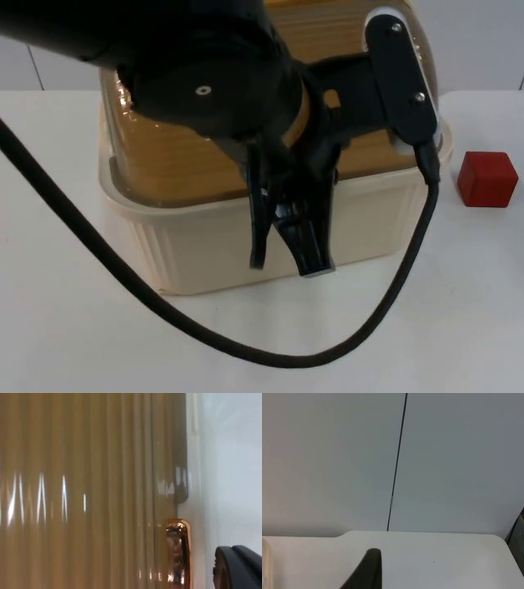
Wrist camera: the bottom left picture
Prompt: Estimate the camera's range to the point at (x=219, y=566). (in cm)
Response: 11.2 cm

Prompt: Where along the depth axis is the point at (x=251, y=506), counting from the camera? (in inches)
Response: 10.1 in

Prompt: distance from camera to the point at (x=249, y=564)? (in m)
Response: 0.096 m

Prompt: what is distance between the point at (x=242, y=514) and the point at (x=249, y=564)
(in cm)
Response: 17.6 cm

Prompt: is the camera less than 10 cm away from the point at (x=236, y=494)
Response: nope

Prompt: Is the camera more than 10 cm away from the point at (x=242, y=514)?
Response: yep

